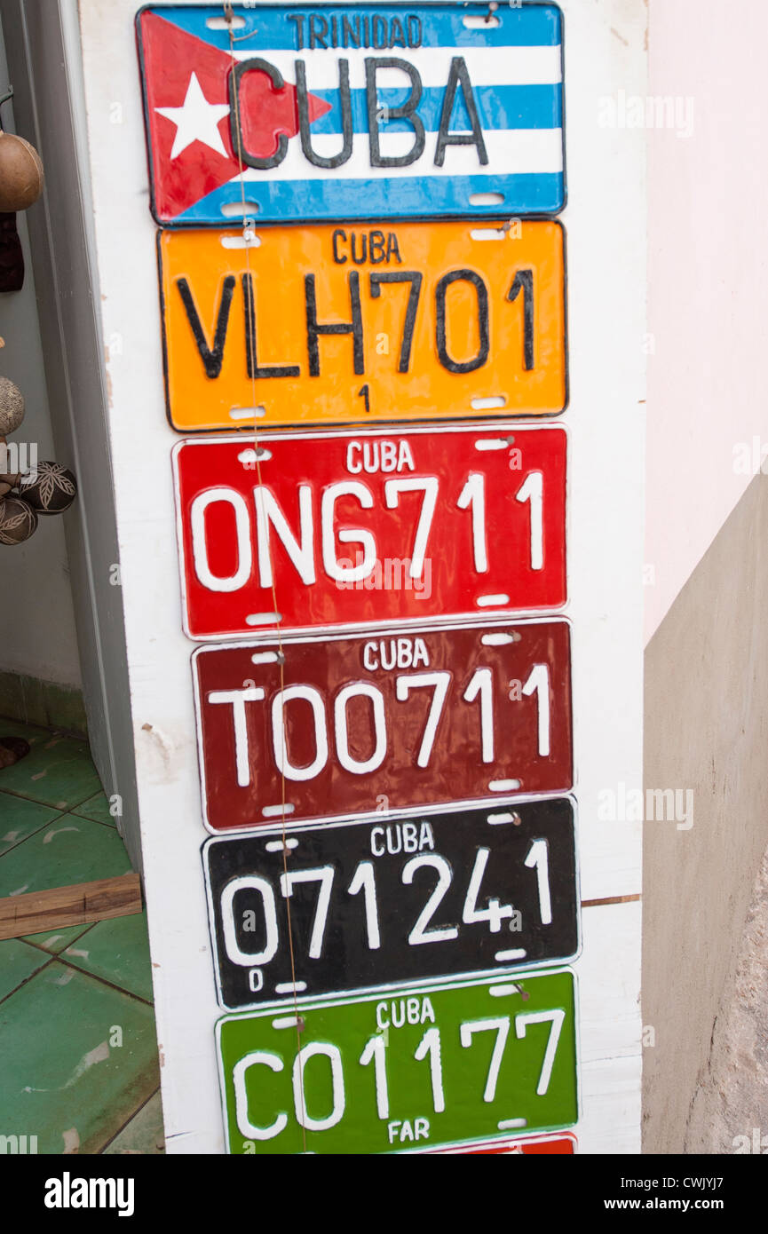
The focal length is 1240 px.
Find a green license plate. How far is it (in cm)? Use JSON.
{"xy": [403, 1069], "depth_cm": 103.4}
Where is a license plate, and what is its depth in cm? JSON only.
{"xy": [362, 323], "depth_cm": 93.1}
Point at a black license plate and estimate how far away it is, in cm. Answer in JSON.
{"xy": [392, 902], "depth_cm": 102.3}
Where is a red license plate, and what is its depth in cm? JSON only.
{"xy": [370, 530], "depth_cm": 96.2}
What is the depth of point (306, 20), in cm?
88.3
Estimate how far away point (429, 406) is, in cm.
94.9
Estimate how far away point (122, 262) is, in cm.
89.0
